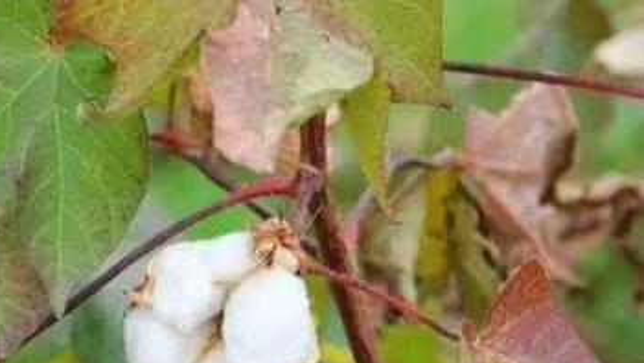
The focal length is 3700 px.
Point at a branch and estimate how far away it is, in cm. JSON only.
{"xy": [151, 245], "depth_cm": 110.5}
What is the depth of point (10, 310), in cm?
109.2
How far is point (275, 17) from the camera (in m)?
1.01
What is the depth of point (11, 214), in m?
1.10
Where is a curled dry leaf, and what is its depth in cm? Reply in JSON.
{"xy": [525, 172], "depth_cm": 140.7}
